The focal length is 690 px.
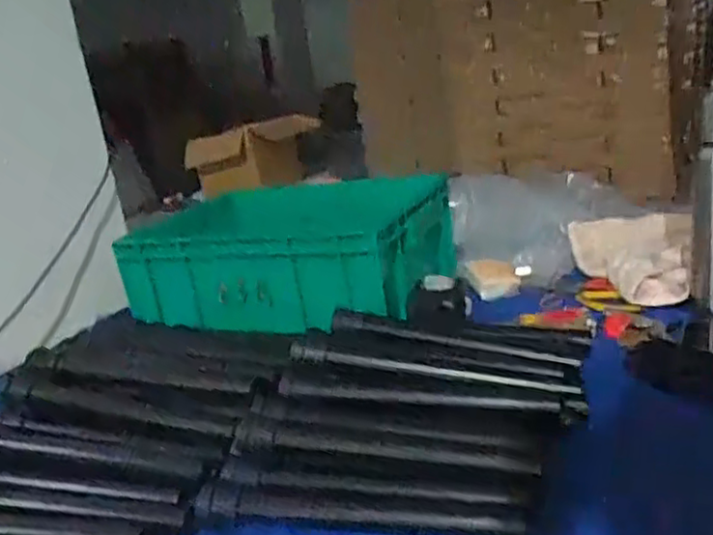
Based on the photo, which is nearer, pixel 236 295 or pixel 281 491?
pixel 281 491

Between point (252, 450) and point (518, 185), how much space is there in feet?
2.225

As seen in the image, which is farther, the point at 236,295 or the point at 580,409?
the point at 236,295

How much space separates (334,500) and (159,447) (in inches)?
7.22

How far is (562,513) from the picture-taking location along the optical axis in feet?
1.607

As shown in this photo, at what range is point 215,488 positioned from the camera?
22.02 inches

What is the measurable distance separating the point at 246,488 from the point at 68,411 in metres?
0.225

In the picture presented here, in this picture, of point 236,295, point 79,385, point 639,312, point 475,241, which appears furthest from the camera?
point 475,241

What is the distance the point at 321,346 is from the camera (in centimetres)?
67.7

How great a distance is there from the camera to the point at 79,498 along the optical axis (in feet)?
1.927

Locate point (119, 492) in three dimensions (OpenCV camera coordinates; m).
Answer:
(-0.203, 0.192, 0.588)

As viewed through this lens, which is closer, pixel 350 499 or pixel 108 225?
pixel 350 499

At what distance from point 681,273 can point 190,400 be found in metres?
0.589

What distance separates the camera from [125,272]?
38.17 inches

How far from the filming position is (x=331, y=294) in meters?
0.842

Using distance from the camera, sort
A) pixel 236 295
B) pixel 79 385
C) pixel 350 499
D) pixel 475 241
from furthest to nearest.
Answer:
pixel 475 241 → pixel 236 295 → pixel 79 385 → pixel 350 499

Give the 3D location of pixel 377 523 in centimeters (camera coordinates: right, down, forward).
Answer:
(1.5, 18.8, 50.4)

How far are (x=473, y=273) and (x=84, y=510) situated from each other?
0.562 meters

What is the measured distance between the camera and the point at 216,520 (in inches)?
21.20

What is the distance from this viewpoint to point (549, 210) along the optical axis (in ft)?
3.678

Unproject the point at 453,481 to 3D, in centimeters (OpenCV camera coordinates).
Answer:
(7.3, 16.1, 51.6)

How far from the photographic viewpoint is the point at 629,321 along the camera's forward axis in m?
0.773

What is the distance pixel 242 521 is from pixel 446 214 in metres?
0.615
